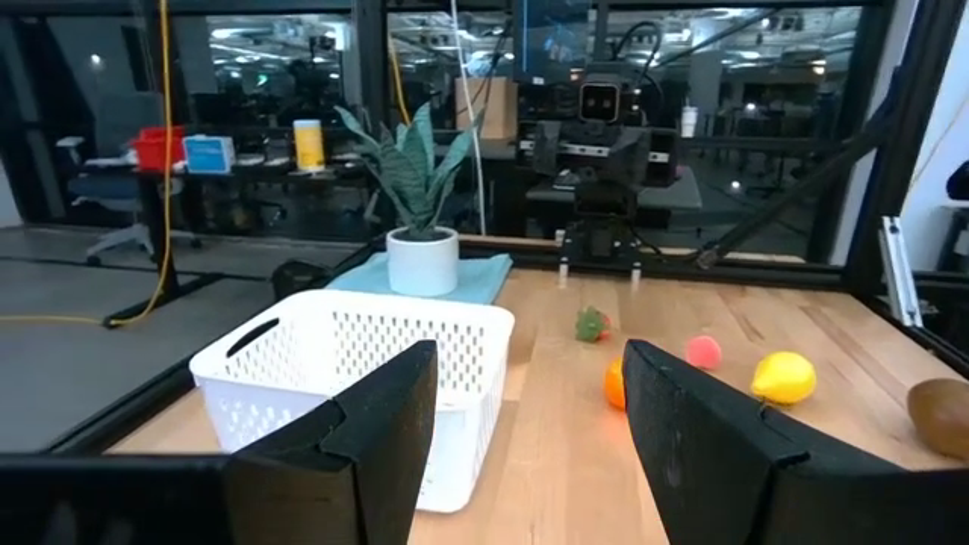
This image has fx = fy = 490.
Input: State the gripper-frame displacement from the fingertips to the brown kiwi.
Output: Right: 33.2cm, down: 15.7cm, forward: 22.4cm
